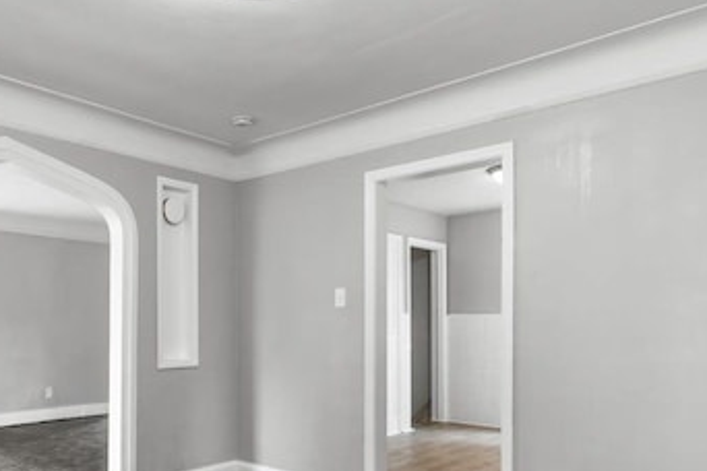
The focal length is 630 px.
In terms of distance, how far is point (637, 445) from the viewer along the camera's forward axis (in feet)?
10.9

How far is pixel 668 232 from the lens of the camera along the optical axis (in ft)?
11.1

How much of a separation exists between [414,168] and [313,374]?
1609 mm

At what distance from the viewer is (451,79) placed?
3.84 m

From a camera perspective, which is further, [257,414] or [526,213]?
[257,414]

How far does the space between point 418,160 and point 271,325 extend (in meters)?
1.66

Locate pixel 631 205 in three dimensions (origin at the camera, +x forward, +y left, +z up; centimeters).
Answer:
(349, -133, 12)

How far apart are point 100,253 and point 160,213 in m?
4.29

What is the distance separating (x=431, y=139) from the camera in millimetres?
4207

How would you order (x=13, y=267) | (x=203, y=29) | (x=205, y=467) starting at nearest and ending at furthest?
(x=203, y=29) → (x=205, y=467) → (x=13, y=267)

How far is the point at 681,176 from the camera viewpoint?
11.1 ft

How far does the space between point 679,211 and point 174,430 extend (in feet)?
11.0

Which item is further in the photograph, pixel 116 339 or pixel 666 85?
pixel 116 339

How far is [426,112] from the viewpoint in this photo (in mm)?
4181

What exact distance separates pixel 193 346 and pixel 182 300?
36 cm

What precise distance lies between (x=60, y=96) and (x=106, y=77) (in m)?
0.45

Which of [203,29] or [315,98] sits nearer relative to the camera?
[203,29]

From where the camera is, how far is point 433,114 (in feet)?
13.7

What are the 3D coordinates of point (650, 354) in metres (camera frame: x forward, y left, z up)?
(3.35, -1.40, -0.60)

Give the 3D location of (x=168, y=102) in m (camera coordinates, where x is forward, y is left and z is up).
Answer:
(3.93, 1.17, 0.83)

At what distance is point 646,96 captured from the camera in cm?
351

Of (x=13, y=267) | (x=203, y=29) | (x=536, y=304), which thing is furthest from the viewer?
(x=13, y=267)

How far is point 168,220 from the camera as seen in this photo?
14.9 feet
